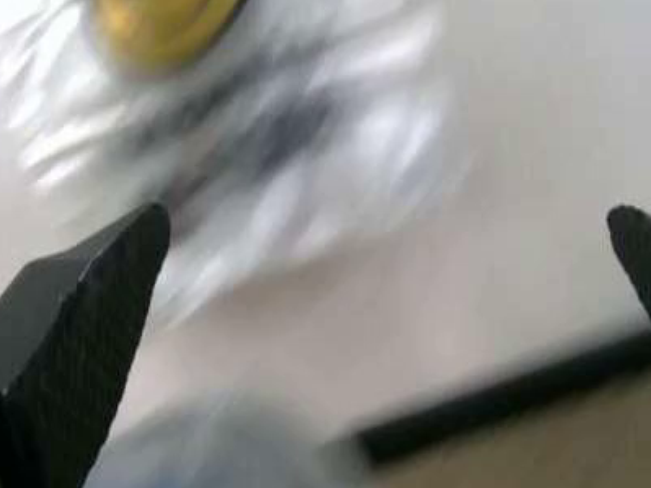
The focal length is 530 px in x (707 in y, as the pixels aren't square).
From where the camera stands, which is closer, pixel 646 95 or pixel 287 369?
pixel 646 95

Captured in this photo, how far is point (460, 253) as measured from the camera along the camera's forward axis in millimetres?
455

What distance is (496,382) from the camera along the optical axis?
1.663 feet

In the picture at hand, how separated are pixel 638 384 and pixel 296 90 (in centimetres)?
38.3

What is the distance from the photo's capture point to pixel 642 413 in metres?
0.495

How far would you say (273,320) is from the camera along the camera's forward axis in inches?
19.32

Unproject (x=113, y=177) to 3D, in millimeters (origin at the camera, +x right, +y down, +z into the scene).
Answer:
(-161, -39, 404)

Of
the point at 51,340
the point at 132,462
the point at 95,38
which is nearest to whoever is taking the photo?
the point at 51,340

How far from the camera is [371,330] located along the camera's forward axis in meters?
0.491

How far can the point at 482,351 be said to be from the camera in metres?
0.494

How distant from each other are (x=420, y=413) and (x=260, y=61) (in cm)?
30.0

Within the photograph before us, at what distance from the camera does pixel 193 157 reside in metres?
0.407

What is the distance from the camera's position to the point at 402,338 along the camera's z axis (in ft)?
1.616

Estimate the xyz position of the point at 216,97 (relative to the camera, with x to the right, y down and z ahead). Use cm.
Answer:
(-8.2, -8.3, 39.6)

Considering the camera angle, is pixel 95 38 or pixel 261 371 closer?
pixel 95 38

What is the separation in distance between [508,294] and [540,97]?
0.137m

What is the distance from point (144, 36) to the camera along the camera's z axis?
36.5cm

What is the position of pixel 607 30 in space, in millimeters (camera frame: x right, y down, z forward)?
(207, -117, 377)

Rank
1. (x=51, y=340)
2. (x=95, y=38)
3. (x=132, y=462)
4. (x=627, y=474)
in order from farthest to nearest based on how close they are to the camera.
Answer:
(x=627, y=474)
(x=95, y=38)
(x=132, y=462)
(x=51, y=340)

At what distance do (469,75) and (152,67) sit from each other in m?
0.232

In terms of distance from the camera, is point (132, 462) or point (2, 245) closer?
point (132, 462)

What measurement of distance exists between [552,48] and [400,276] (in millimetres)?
185

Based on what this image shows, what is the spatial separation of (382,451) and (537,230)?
0.751ft
